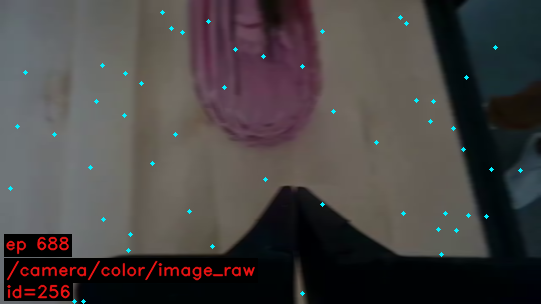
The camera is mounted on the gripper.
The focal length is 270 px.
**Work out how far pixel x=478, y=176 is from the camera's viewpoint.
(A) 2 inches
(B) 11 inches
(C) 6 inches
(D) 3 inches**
C

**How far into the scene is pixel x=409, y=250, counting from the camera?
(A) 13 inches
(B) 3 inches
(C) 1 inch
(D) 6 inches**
D

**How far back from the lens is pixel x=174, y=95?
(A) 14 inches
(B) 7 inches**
B

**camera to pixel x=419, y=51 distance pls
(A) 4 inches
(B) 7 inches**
B

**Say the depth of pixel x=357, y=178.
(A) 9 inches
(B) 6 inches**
B

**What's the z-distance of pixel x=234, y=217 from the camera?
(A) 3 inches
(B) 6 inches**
B

